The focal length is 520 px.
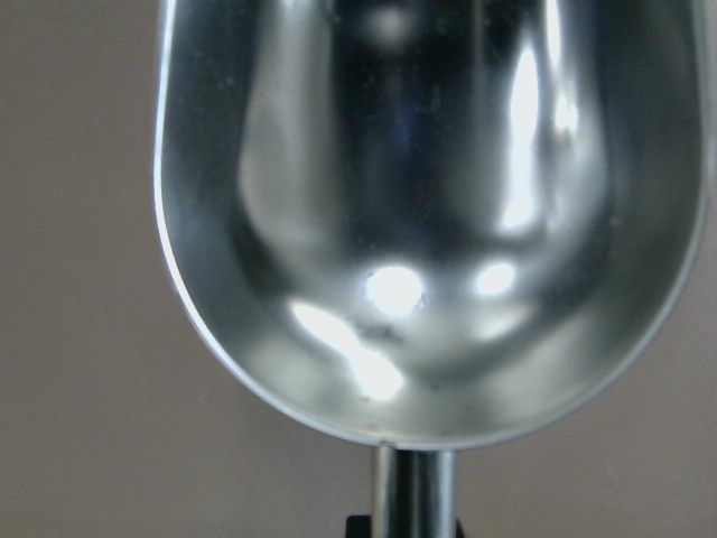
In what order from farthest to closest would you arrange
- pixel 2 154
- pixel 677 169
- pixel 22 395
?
pixel 22 395 > pixel 2 154 > pixel 677 169

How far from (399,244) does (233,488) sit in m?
0.19

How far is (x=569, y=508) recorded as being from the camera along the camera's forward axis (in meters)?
0.24

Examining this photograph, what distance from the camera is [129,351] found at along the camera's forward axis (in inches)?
8.91

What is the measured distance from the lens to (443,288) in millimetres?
102

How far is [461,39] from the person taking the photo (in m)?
0.10

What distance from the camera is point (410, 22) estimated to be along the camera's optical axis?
0.10 meters

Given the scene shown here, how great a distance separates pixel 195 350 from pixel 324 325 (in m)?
0.14

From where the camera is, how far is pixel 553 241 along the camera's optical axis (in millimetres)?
100

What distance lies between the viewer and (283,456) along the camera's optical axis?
0.24 meters

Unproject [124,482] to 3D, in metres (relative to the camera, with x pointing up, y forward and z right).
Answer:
(-0.100, 0.241, -0.109)

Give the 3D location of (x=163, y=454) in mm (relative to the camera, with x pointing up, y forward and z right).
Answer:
(-86, 237, -90)

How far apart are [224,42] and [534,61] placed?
0.06 m

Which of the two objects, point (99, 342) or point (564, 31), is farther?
point (99, 342)

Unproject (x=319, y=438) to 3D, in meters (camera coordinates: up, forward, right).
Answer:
(-0.078, 0.236, -0.018)

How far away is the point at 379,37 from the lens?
0.10 meters

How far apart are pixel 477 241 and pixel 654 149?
0.04m

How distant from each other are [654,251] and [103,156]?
198mm

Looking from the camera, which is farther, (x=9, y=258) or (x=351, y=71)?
(x=9, y=258)

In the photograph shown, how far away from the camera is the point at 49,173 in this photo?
0.21m

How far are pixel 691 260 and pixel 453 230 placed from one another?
4.2cm

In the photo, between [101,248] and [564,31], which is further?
[101,248]

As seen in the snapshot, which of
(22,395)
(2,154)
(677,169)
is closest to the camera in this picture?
(677,169)
